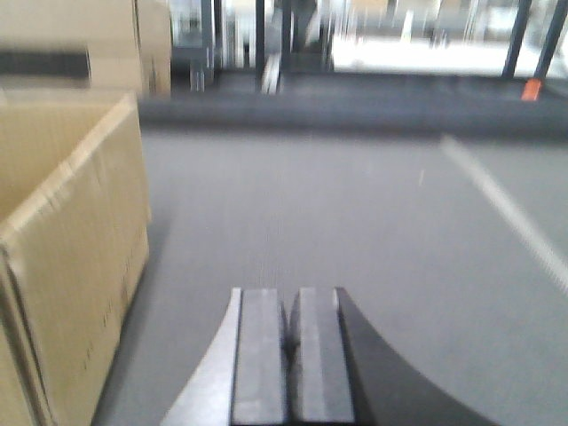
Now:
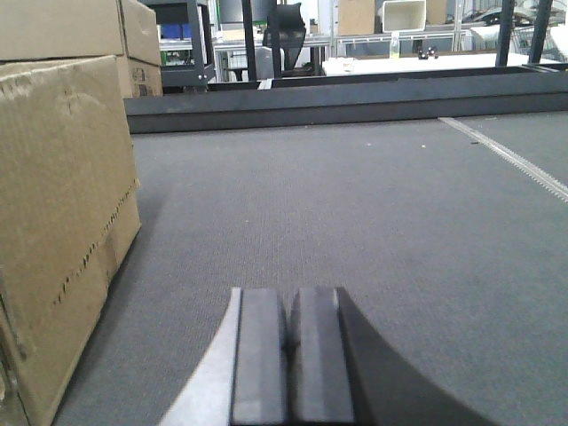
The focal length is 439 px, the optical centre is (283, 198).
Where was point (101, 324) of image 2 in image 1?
[115, 366]
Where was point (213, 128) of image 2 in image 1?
[220, 132]
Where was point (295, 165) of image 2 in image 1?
[298, 189]
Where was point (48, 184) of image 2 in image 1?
[80, 266]
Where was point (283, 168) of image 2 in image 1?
[286, 191]
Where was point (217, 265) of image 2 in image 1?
[221, 307]
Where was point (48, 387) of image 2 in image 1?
out of view
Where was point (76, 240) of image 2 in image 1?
[100, 303]
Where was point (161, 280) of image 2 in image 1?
[169, 321]
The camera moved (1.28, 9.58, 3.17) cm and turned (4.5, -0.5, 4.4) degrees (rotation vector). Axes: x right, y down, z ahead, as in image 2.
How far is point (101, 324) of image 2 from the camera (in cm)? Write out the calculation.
In image 1: (115, 366)
Lens distortion: small
With the camera's turn undone = (115, 366) rotated by (-4.5, 0.5, -4.4) degrees = (129, 419)
Disparity in y = 419 − 324 = 95 px
Pixels from centre = 419 − 198 = 221 px
Depth = (focal length × move down − pixels from centre × move ahead) / disparity = (439 × 9.58 − 221 × 3.17) / 95 = (4205.62 − 700.57) / 95 = 3505.05 / 95 = 36.9 cm
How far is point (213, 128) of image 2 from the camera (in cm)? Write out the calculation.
In image 1: (220, 132)
Lens distortion: small
With the camera's turn undone = (220, 132) rotated by (-4.5, 0.5, -4.4) degrees = (221, 172)
Disparity in y = 172 − 128 = 44 px
Pixels from centre = 172 − 198 = -26 px
Depth = (focal length × move down − pixels from centre × move ahead) / disparity = (439 × 9.58 − (-26) × 3.17) / 44 = (4205.62 − (-82.42)) / 44 = 4288.04 / 44 = 97.5 cm
